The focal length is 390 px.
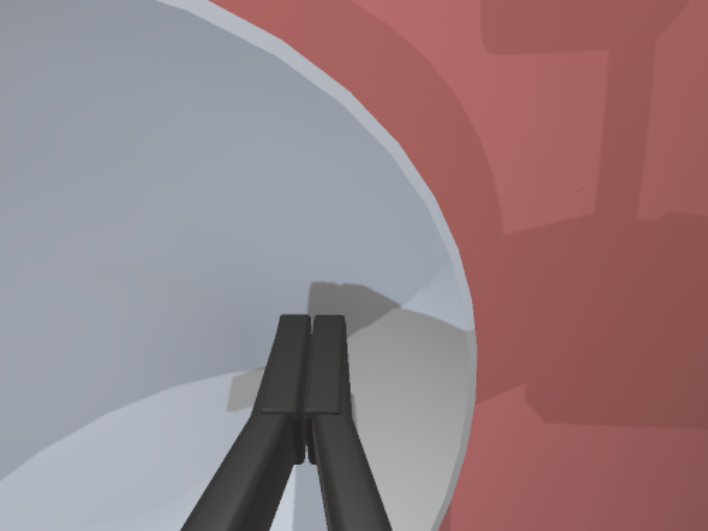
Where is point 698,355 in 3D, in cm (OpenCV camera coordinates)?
(24.8, 6.4, 27.8)

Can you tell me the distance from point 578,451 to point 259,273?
21.9 cm

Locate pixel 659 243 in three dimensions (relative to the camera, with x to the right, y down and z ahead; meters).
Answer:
(0.177, -0.013, 0.224)

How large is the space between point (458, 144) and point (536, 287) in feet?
0.26

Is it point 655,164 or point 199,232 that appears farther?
point 655,164

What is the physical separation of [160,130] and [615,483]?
0.32 m

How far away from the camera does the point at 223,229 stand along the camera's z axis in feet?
0.34

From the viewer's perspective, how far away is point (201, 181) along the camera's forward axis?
0.10m

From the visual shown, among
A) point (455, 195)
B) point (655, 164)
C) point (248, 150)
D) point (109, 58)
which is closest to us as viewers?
point (109, 58)

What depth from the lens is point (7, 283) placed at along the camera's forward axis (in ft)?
0.29

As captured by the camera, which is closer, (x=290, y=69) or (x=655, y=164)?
(x=290, y=69)

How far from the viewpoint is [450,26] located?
13.3 centimetres

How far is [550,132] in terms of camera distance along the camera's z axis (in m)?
0.17

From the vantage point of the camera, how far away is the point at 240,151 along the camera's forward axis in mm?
91

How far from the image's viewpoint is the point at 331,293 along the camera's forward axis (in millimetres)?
116

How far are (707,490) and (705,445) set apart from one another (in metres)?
0.06

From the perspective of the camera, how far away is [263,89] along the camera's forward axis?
0.08m
